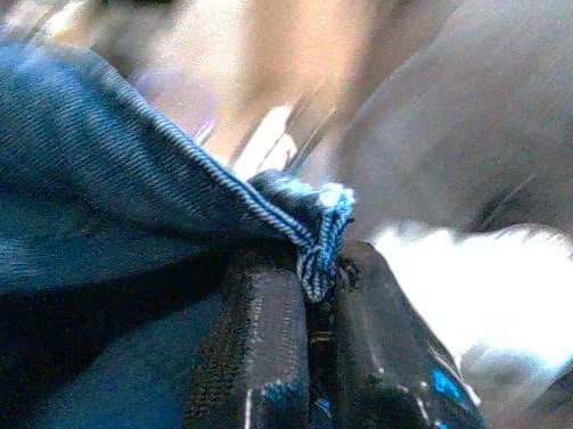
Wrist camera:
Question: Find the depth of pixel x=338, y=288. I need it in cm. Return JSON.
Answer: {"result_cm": 7.5}

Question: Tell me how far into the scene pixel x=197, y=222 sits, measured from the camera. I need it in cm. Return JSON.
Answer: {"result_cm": 8.1}

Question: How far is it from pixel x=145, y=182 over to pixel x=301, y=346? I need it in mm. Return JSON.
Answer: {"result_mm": 38}

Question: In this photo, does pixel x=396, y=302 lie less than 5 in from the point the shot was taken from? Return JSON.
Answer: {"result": true}

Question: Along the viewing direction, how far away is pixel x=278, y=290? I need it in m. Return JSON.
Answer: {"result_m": 0.070}

